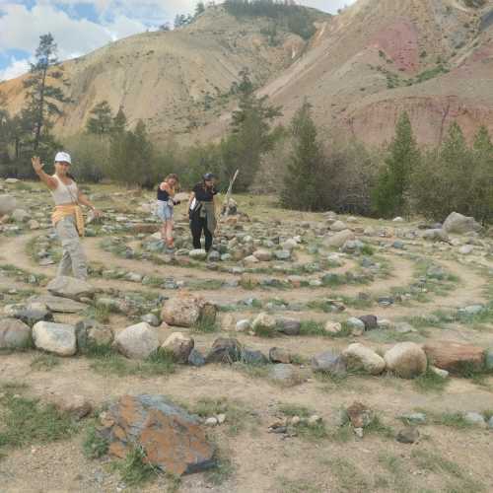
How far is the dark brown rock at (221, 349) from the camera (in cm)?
519.1
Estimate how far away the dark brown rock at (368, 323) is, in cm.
677.1
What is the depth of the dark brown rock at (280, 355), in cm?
530.5
